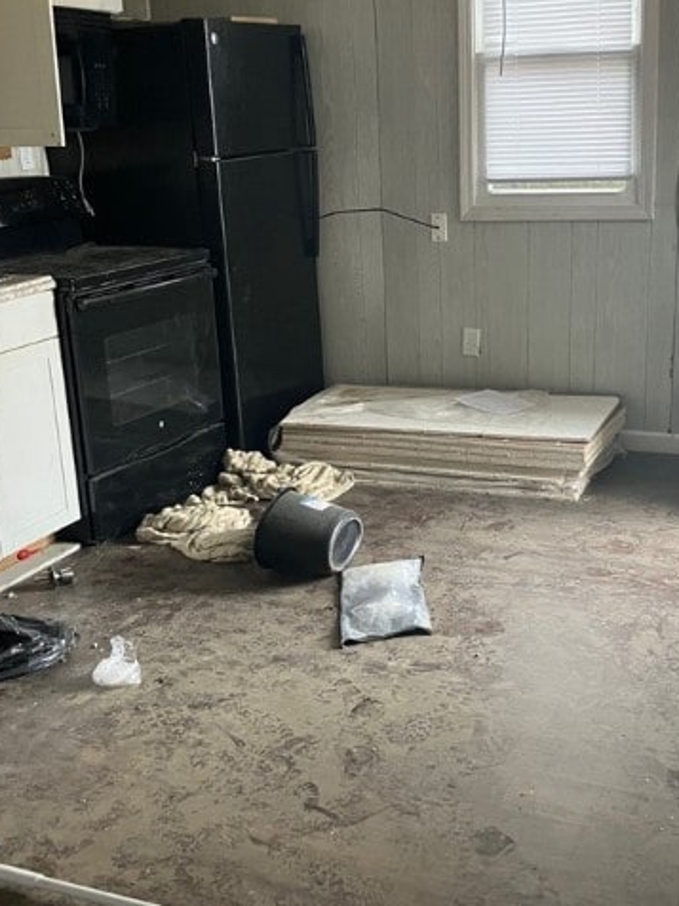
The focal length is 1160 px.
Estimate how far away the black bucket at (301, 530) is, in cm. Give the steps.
Endpoints: (253, 536), (363, 536)
Physical size ≈ 35.1 cm
Size in the image = 363 − 253 = 110 px
Depth = focal length × physical size ÷ size in the image = 1160 × 35.1 ÷ 110 = 370.1 cm
